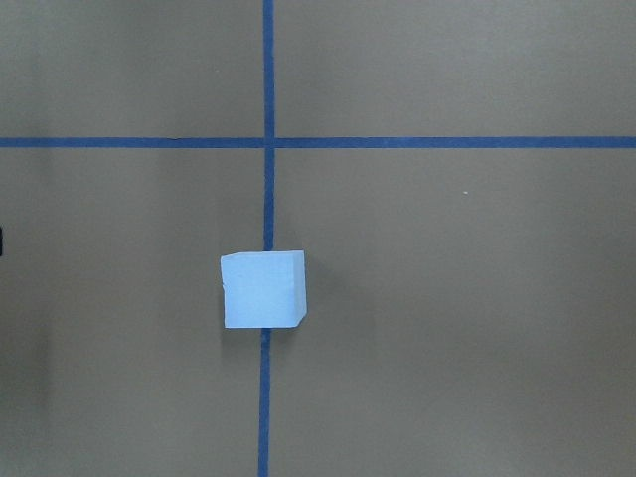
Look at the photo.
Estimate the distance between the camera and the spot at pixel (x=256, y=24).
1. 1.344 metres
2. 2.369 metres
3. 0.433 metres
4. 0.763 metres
3

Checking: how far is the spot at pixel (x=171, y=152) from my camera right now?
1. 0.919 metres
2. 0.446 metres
2

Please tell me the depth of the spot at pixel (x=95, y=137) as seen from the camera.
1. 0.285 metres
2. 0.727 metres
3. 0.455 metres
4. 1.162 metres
3

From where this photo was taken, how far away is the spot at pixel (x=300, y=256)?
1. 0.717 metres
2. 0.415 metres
2

